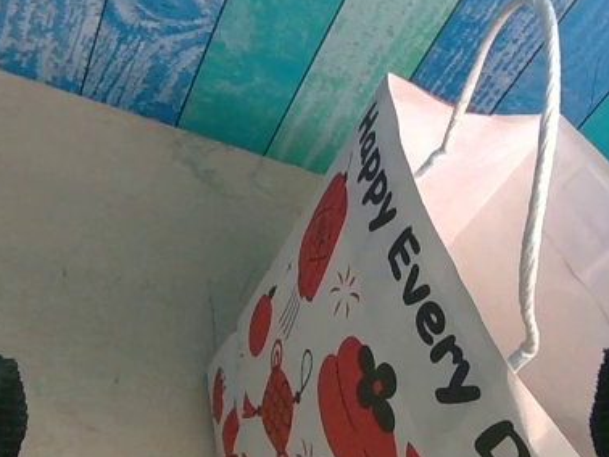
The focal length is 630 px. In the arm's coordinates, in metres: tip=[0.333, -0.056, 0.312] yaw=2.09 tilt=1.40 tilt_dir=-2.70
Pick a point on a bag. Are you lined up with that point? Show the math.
Bag: pixel (430, 345)
Going straight down, the gripper lands: below the picture
Offset right in the picture ≈ 0.071 m
Offset up in the picture ≈ 0.069 m
Picture right, in the arm's axes = (cos(yaw), sin(yaw)) = (cos(2.09), sin(2.09)) = (-0.496, 0.868)
Picture up, in the arm's axes = (-sin(yaw), cos(yaw)) = (-0.868, -0.496)
Move = offset right × picture right + offset up × picture up = 0.071 × (-0.496, 0.868) + 0.069 × (-0.868, -0.496) = (-0.095, 0.027) m
Goal = tip + move = (0.333, -0.056) + (-0.095, 0.027) = (0.238, -0.029) m
Length of the move = √((-0.095)² + 0.027²) = 0.099 m
Lined up (within 0.02 m)? 0.099 ≥ 0.02, so no
